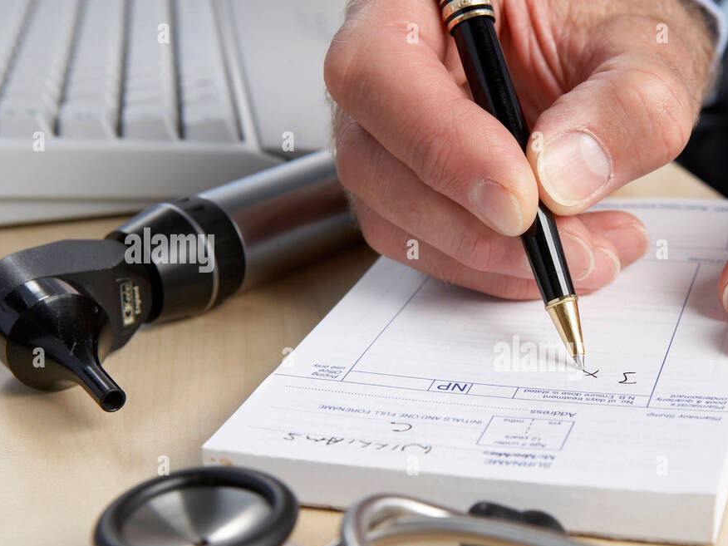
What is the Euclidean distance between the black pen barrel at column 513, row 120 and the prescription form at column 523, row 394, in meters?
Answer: 0.072
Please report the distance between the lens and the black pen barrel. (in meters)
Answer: 0.311
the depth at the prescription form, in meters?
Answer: 0.278
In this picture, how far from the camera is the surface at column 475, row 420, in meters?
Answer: 0.267
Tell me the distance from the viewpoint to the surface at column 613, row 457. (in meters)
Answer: 0.252
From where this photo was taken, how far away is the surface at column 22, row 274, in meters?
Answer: 0.292
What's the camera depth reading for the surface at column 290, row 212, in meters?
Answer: 0.361
